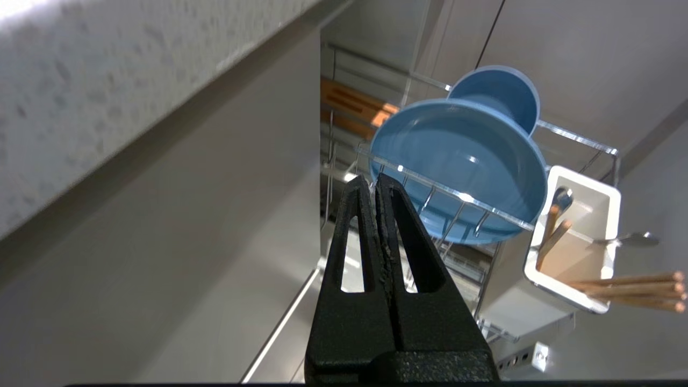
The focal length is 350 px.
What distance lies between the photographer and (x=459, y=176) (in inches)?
16.57

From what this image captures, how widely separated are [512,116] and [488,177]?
0.364 ft

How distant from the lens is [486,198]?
41.6 centimetres

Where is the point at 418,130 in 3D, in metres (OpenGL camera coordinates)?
(0.088, 0.080, -0.415)

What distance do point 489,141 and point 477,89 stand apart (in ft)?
0.354

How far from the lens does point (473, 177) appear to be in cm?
41.5

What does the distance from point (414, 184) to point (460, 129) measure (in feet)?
0.286

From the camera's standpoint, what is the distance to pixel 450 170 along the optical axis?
423 millimetres

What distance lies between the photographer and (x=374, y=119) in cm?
47.4

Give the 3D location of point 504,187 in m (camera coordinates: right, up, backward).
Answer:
(0.185, 0.013, -0.401)

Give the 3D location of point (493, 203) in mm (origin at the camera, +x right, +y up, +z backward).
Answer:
(177, -6, -414)

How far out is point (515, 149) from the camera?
14.69 inches

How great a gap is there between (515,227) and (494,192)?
0.046m

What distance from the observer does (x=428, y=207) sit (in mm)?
458

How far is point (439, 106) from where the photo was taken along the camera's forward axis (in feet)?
1.253

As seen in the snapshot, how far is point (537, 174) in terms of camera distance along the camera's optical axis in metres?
0.366
